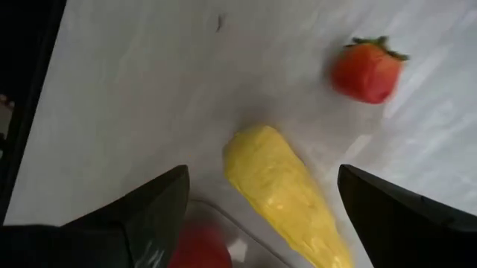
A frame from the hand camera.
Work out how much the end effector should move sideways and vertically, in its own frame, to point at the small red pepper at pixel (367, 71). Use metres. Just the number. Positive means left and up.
[-0.048, 0.045]
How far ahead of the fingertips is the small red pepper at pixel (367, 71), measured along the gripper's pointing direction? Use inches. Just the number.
0.7
